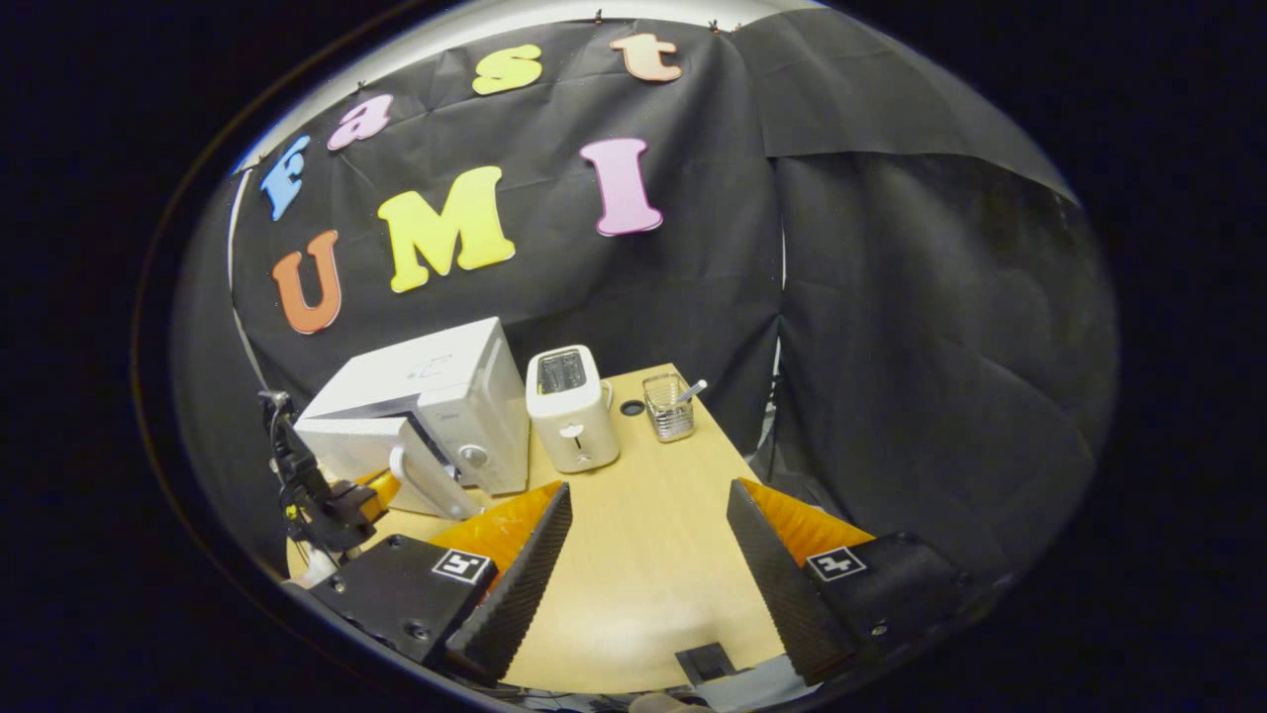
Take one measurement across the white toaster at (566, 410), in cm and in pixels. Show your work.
Real size ~ 12.6 cm
Opposite edges: (530, 420), (606, 401)
Apparent size = sqrt((606 - 530)**2 + (420 - 401)**2) = 78 px
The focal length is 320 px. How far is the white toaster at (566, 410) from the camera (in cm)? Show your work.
Depth = focal length * real size / apparent size = 320 * 12.6 / 78 = 51.7 cm
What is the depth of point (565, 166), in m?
0.626
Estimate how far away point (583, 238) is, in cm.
72.2
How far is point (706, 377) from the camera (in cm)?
100.6
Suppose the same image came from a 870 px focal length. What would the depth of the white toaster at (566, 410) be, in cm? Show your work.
Depth = focal length * real size / apparent size = 870 * 12.6 / 78 = 140.5 cm
